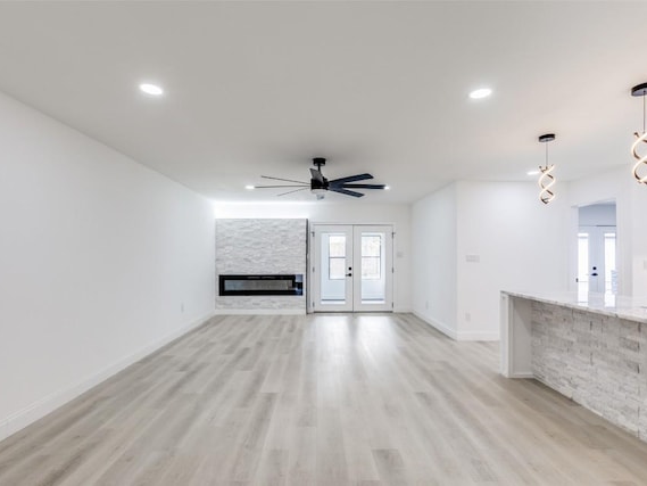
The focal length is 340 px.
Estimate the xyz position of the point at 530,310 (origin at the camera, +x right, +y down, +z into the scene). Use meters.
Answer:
(2.36, 0.77, 3.94)

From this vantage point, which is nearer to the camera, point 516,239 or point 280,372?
point 280,372

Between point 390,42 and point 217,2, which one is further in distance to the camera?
point 390,42

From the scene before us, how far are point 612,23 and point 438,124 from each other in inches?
56.6

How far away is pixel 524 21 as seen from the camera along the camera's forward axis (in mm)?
1764

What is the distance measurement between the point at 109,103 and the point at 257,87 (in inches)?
49.2

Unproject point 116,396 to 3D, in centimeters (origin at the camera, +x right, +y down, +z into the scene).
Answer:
(-199, 148, 323)

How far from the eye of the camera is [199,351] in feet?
15.6

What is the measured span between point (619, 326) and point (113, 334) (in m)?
4.91

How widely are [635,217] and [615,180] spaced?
59 centimetres

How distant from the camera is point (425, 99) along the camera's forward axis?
104 inches

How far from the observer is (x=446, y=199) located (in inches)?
235

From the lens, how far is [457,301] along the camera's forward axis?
550 cm

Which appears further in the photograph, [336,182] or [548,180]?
[548,180]

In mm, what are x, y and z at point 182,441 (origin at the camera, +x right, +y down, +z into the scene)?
(-1039, 1456, 2481)

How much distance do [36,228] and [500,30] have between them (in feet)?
11.9

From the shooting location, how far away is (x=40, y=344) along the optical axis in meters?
2.80

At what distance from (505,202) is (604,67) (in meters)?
3.66

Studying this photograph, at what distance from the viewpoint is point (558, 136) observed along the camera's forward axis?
11.3 feet

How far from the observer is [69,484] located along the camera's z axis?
2.01 metres

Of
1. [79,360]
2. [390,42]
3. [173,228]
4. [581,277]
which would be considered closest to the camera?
[390,42]

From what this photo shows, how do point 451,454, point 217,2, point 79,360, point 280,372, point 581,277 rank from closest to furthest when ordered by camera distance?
point 217,2 < point 451,454 < point 79,360 < point 280,372 < point 581,277

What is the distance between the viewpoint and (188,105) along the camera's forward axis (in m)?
2.71
